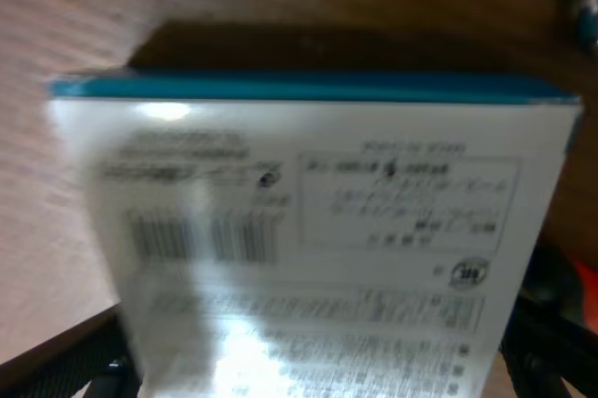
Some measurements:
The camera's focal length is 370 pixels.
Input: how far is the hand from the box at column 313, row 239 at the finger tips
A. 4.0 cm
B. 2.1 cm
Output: A
